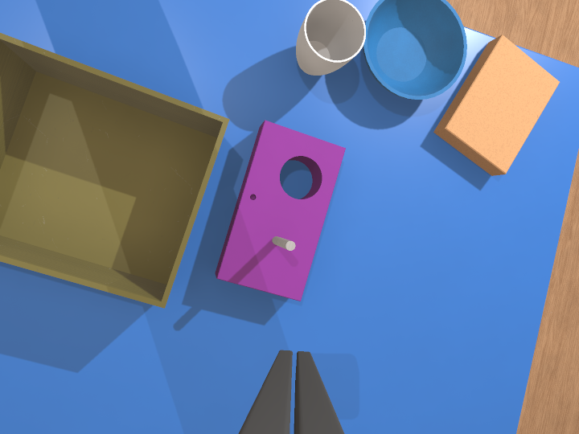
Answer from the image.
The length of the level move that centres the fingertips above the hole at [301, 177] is 84 millimeters.
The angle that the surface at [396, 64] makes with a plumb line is 90 deg.
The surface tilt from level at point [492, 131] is 0 deg.
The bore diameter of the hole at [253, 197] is 5 millimeters.
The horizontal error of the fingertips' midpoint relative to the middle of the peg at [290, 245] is 40 millimeters.
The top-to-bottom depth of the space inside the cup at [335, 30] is 60 millimeters.
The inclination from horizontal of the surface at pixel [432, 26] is 50 deg.
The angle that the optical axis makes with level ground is 78 deg.
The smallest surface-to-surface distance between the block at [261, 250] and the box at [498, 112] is 93 millimeters.
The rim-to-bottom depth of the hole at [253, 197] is 6 millimeters.
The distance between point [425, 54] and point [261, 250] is 224 millimeters.
